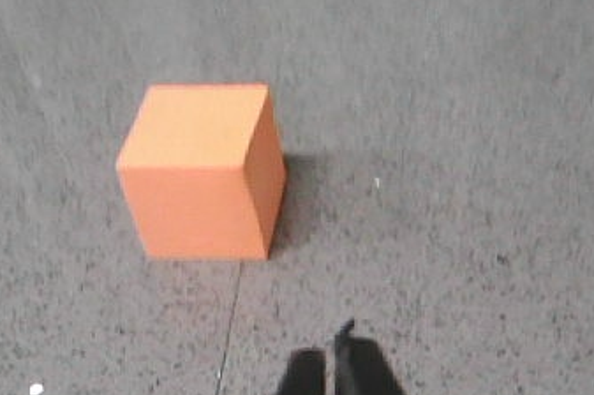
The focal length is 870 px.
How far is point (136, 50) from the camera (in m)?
0.57
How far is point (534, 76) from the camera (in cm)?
50.4
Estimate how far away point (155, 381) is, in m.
0.37
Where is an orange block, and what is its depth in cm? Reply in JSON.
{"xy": [203, 173], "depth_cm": 38.2}
